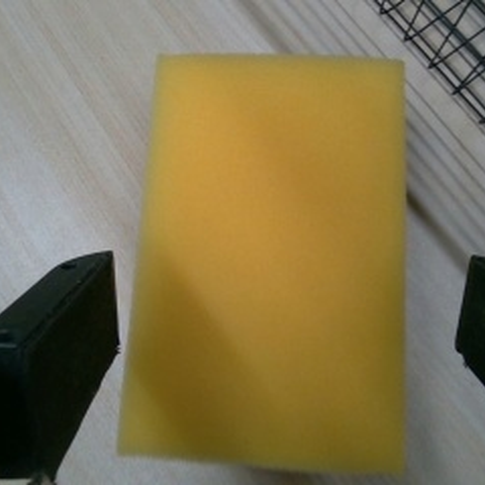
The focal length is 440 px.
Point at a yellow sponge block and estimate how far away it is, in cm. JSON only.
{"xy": [263, 384], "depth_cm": 10.7}
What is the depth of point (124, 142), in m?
0.152
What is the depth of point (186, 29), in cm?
15.9
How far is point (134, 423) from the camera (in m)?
0.107
